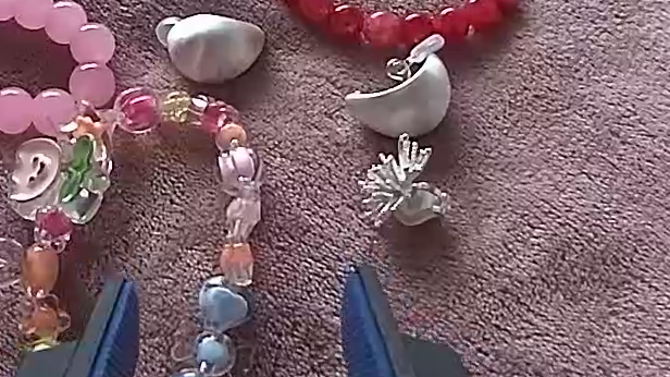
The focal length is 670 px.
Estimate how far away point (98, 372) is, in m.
0.088
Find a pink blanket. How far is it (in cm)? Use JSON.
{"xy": [633, 266], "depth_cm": 12.5}
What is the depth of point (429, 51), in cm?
15.9
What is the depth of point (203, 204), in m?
0.147
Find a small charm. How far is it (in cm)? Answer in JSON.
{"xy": [392, 186], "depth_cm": 14.1}
